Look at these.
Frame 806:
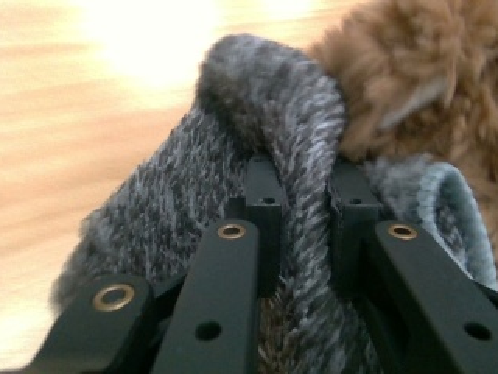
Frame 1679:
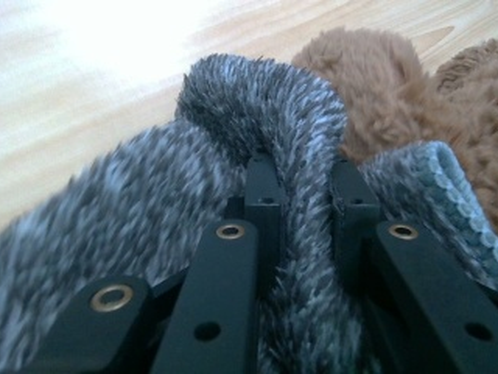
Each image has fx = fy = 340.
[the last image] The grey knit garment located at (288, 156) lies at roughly 10 cm from the camera.
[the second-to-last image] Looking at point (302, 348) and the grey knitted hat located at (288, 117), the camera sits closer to point (302, 348).
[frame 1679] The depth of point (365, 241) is 8 cm.
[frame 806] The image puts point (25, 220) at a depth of 15 cm.
